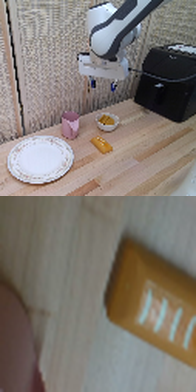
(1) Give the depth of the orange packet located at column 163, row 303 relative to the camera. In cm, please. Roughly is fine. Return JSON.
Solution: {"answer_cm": 26}
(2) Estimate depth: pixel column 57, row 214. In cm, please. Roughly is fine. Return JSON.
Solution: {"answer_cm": 27}
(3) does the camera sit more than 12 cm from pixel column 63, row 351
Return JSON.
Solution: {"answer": true}
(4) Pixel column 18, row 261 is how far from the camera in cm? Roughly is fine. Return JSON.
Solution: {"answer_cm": 27}
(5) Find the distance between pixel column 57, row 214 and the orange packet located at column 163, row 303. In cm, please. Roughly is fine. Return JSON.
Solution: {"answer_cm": 10}
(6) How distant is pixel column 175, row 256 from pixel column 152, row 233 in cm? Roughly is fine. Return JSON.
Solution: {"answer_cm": 2}
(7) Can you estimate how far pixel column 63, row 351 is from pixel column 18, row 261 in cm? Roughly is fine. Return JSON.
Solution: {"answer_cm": 7}
